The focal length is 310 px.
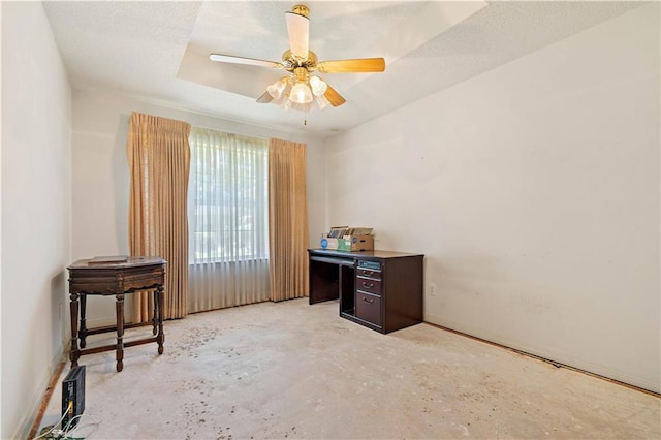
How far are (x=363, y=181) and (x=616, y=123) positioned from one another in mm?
2638

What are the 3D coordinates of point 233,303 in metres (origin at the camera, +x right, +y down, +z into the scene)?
(-1.26, 1.08, 4.06)

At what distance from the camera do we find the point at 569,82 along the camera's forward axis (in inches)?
93.0

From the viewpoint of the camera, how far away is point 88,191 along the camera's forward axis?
3141 mm

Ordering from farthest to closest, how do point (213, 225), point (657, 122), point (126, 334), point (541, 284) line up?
point (213, 225) > point (126, 334) > point (541, 284) > point (657, 122)

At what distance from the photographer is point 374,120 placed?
4.09 m

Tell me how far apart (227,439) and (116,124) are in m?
3.24

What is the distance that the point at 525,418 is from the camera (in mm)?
1706

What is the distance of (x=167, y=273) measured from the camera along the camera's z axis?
3.47 meters

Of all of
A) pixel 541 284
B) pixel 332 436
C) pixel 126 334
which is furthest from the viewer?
pixel 126 334

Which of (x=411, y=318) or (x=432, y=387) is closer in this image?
(x=432, y=387)

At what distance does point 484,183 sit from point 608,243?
1.02m

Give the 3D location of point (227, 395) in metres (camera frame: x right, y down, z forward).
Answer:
(-0.64, 1.10, 1.96)

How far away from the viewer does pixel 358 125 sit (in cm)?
435

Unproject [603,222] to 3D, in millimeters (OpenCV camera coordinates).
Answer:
(1916, 18, 2191)

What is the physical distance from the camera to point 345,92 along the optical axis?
337 centimetres

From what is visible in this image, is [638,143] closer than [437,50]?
Yes

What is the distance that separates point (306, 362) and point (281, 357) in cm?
22

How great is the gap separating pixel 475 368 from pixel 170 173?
3.50 m

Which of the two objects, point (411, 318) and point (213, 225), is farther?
point (213, 225)

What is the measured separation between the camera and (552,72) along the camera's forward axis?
246 cm

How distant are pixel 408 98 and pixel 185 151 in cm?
260

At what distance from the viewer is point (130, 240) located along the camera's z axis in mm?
3256
